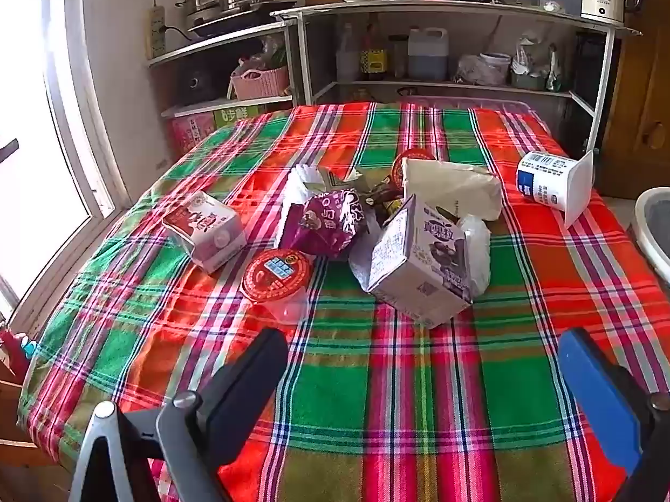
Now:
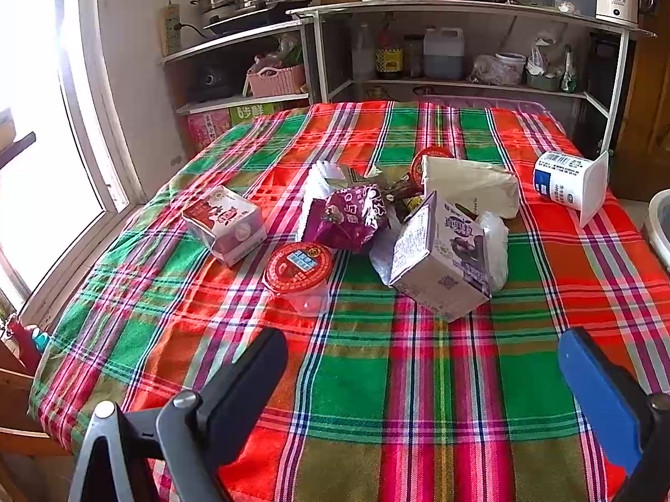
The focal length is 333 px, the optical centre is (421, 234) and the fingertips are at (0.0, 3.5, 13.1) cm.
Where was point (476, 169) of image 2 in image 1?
[458, 171]
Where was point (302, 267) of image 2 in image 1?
[279, 275]
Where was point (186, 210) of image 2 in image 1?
[166, 217]
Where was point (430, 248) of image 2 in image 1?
[408, 254]
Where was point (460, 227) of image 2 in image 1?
[440, 231]
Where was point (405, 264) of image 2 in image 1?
[383, 271]
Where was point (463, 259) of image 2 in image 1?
[442, 264]
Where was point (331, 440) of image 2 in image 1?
[312, 450]
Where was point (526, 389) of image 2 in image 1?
[510, 396]
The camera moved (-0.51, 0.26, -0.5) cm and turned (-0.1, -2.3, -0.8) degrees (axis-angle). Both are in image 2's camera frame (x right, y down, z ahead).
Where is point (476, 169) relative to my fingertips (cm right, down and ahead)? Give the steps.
Same point in image 1: (458, 171)
Lens distortion: small
With the camera's turn undone = (458, 171) rotated by (0.1, 2.3, 0.8) degrees = (473, 171)
Disparity in x = 473 - 476 = -3 px, too small to triangulate
Estimated depth ≈ 27.6 cm
Right of the camera ≈ 4.7 cm
Down from the camera ≈ -5.5 cm
Offset = (right, down, depth) - fingertips = (4.7, -5.5, 27.6) - (0.0, 3.5, 13.1) = (4.7, -9.0, 14.5) cm
Would the fingertips close on that exact spot? no
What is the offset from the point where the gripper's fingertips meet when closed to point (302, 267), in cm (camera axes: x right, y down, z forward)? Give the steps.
Same point in image 1: (279, 275)
Lens distortion: small
With the camera's turn undone = (279, 275) rotated by (0.1, 2.3, 0.8) degrees = (294, 272)
Disparity in x = 294 - 302 = -8 px, too small to triangulate
Estimated depth ≈ 19.4 cm
Right of the camera ≈ -7.3 cm
Down from the camera ≈ 2.0 cm
Offset = (right, down, depth) - fingertips = (-7.3, 2.0, 19.4) - (0.0, 3.5, 13.1) = (-7.3, -1.5, 6.3) cm
Would the fingertips close on that exact spot? no
